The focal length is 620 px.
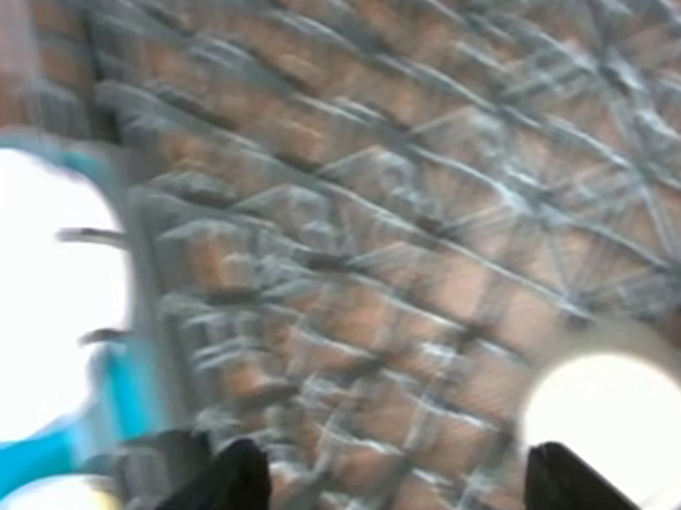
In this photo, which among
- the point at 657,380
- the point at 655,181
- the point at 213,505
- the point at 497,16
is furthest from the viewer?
the point at 497,16

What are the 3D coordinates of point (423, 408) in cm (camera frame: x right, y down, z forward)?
(4.4, 8.0, 32.0)

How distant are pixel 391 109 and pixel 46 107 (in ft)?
0.587

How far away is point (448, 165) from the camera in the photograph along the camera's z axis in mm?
321

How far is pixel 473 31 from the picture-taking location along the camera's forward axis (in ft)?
1.047

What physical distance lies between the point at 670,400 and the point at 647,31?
191 mm

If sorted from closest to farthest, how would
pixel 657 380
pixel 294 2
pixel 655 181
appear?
pixel 657 380 < pixel 655 181 < pixel 294 2

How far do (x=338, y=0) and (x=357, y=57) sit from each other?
36 mm

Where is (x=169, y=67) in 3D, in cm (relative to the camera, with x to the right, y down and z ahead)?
(-10.4, -11.5, 38.5)

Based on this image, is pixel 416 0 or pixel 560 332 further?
pixel 416 0

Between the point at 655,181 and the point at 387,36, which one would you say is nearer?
the point at 655,181

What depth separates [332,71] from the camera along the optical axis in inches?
13.74

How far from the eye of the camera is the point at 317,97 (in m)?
0.352

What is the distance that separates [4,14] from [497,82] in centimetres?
25.7

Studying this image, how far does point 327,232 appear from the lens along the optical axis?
0.343 meters

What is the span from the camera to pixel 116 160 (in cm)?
35.5

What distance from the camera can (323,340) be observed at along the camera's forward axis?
34.2cm

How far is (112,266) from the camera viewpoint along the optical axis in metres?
0.398

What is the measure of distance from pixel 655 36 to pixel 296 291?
22.7cm

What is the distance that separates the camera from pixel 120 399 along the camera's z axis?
1.041 feet

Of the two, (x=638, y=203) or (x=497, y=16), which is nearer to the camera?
(x=638, y=203)

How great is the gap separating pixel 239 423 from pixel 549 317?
0.180 metres

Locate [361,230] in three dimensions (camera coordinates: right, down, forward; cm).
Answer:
(1.2, -1.3, 33.7)
